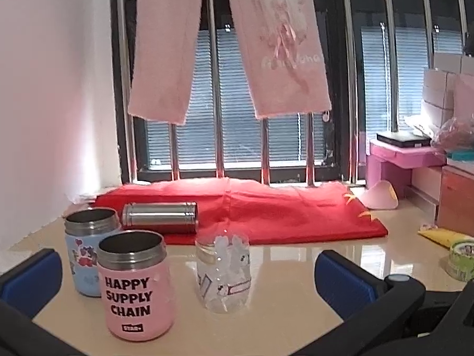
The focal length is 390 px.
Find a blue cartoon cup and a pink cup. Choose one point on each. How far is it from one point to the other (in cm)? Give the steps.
Blue cartoon cup: pixel (88, 226), depth ≈ 50.0 cm
Pink cup: pixel (134, 275), depth ≈ 38.8 cm
Gap in the image plane ≈ 8.5 cm
Depth gap = 50.0 − 38.8 = 11.2 cm
Distance = √(gap in the image plane² + depth gap²) = √(8.5² + 11.2²) = 14.1 cm
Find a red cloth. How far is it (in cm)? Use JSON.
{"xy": [265, 214], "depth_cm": 82.3}
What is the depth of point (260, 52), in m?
0.96
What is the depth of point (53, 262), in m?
0.12
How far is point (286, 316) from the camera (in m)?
0.45
